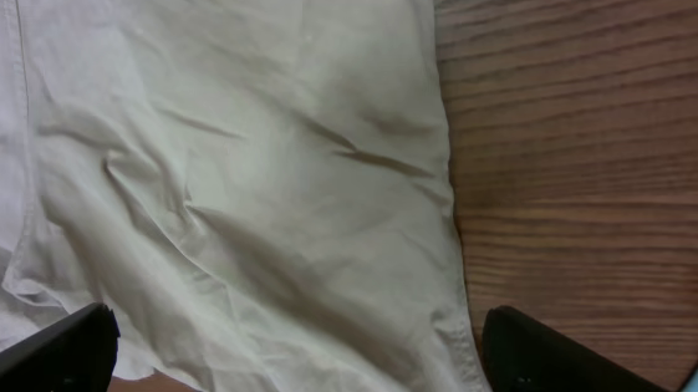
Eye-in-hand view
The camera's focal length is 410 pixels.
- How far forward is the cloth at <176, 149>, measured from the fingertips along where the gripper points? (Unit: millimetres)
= 188
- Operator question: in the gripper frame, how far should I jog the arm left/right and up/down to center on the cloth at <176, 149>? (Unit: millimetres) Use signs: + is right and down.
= -86, 26
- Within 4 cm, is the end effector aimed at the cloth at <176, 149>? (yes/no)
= no
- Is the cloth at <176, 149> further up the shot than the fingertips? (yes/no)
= yes
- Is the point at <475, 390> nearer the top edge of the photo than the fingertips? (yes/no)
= no
